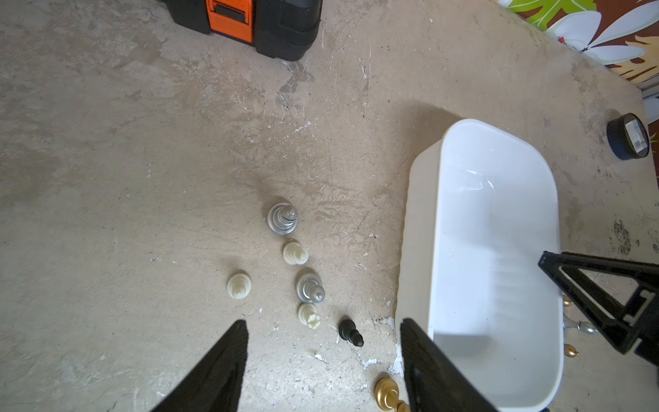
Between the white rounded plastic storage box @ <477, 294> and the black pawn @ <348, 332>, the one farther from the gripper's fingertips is the white rounded plastic storage box.
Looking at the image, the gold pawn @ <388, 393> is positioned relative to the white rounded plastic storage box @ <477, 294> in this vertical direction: down.
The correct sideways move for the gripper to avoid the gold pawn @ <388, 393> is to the left.
